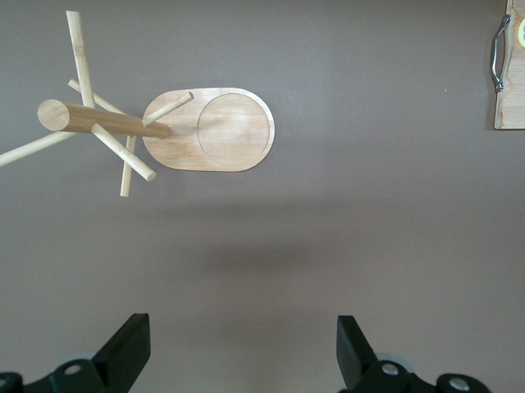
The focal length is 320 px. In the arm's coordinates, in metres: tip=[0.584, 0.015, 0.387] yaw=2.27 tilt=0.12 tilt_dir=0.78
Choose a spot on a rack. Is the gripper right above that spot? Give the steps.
Rack: at (209, 132)
Spot straight below the gripper: (256, 190)
Offset right in the picture ≈ -0.076 m
Offset up in the picture ≈ 0.099 m
Picture right, in the arm's axes = (cos(yaw), sin(yaw)) = (cos(2.27), sin(2.27)) = (-0.644, 0.765)
Picture up, in the arm's axes = (-sin(yaw), cos(yaw)) = (-0.765, -0.644)
Move = offset right × picture right + offset up × picture up = -0.076 × (-0.644, 0.765) + 0.099 × (-0.765, -0.644) = (-0.027, -0.122) m
Target = tip + move = (0.584, 0.015) + (-0.027, -0.122) = (0.557, -0.107) m
Distance to move = √((-0.027)² + (-0.122)²) = 0.125 m
Lined up (within 0.02 m)? 0.125 ≥ 0.02, so no
